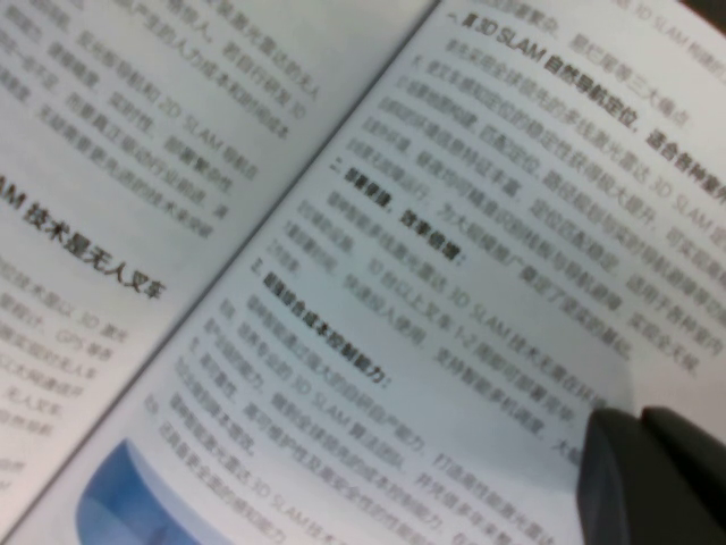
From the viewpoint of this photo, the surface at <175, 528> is 131 mm away.
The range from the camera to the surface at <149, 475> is 136 mm.
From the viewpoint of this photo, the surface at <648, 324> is 119 mm away.
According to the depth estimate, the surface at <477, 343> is 120 mm from the camera.
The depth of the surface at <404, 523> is 122 mm.
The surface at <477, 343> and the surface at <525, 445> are 20 mm apart.
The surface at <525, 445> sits 120 mm from the camera.
